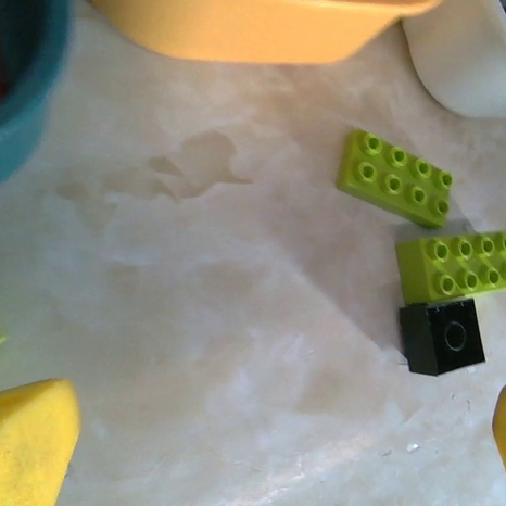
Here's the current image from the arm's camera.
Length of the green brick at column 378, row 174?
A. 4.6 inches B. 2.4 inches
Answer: B
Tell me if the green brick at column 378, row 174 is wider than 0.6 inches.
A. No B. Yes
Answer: B
